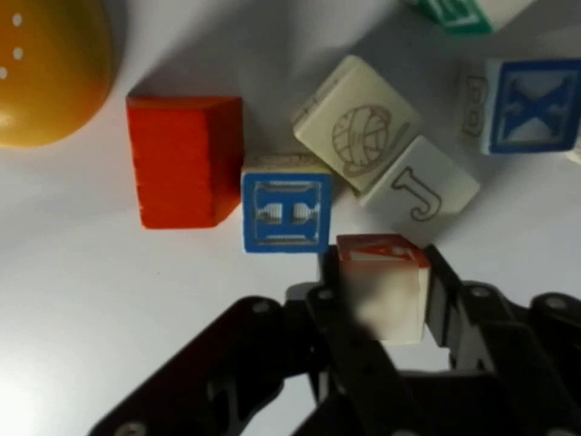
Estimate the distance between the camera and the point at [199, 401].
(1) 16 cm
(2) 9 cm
2
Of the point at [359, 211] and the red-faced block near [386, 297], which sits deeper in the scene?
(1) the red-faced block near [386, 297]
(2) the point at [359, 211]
2
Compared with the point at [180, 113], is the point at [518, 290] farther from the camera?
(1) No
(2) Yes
2
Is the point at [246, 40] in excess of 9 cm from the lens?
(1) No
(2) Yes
2
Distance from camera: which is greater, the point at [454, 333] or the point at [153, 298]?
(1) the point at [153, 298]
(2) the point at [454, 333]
1
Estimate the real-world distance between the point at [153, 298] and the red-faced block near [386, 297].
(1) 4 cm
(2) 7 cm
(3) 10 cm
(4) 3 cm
3
